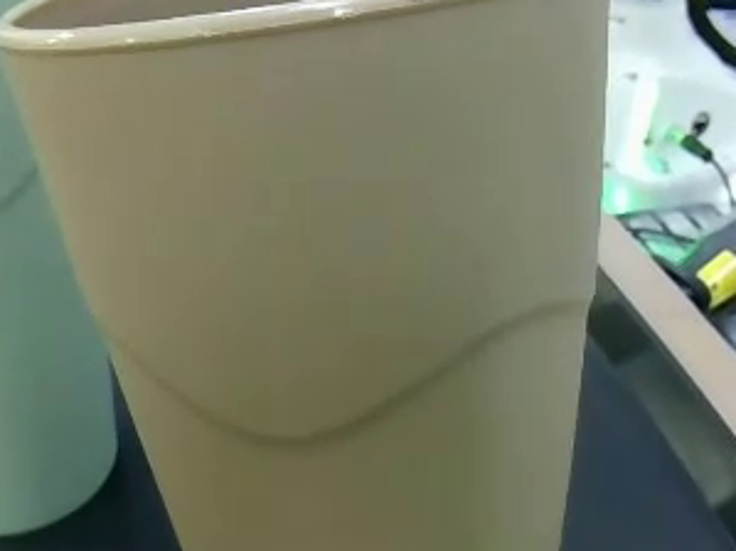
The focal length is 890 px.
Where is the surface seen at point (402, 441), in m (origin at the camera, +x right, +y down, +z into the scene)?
(0.004, 0.019, 0.103)

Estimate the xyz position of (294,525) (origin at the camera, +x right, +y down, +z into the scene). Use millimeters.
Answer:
(-9, 32, 112)

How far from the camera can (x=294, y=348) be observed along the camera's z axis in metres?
0.095

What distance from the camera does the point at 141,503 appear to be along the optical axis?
24.6cm

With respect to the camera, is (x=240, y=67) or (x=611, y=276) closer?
(x=240, y=67)

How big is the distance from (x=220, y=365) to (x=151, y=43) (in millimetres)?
37

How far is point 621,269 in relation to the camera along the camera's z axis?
353 millimetres

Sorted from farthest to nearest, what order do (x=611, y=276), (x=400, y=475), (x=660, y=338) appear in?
(x=611, y=276) > (x=660, y=338) > (x=400, y=475)

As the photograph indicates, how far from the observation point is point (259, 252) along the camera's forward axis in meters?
0.088

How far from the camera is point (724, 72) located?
0.731m

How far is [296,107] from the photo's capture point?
0.262 feet

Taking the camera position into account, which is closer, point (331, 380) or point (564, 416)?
point (331, 380)

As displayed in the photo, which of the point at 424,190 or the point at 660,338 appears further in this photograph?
the point at 660,338

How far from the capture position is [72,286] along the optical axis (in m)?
0.208

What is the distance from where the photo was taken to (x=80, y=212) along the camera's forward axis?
0.321 feet

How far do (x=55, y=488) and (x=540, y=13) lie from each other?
0.642 ft

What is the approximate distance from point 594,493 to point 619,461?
0.016 metres

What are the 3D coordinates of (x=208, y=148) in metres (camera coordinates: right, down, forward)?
(-0.015, -0.012, 0.083)

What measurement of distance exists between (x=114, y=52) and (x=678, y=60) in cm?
68.2

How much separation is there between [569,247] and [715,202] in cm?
64.5

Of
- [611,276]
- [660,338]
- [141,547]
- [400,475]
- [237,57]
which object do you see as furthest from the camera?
[611,276]

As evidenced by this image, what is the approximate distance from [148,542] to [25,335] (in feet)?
0.240

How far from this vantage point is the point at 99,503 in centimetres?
24.5
